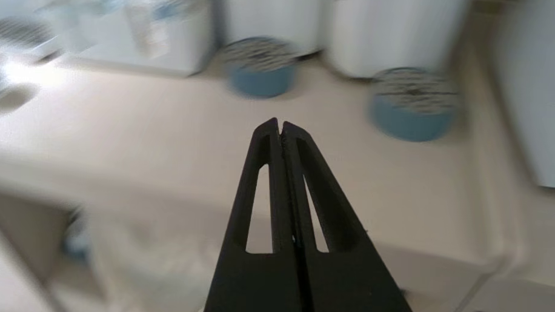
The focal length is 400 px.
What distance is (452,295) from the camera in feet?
1.639

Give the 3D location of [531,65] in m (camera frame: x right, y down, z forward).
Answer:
(0.346, -0.125, 0.562)

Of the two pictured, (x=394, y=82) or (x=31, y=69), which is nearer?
(x=394, y=82)

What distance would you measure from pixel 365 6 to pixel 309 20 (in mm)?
108

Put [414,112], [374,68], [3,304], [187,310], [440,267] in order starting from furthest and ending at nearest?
[3,304], [187,310], [374,68], [414,112], [440,267]

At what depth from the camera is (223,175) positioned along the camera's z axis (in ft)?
1.690

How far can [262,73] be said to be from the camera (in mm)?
608

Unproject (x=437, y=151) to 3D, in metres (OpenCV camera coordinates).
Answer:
(0.219, -0.007, 0.559)

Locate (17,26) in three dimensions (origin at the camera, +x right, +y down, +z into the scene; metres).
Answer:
(-0.540, -0.270, 0.771)

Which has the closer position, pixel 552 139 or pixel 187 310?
pixel 552 139

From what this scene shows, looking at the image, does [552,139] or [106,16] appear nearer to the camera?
[552,139]

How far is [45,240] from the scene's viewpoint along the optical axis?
89.0 cm

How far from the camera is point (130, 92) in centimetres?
64.7

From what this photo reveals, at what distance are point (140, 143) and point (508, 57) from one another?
580 millimetres

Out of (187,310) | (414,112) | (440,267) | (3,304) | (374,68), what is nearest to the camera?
(440,267)

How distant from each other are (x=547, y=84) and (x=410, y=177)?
201 mm

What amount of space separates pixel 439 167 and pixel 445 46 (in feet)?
0.708

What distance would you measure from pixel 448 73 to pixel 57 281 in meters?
0.966

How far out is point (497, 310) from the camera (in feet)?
1.626

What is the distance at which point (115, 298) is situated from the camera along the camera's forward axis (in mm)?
861

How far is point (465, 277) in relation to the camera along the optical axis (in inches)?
18.25

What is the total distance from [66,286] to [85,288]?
4.9 cm

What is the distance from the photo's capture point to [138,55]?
0.670 metres
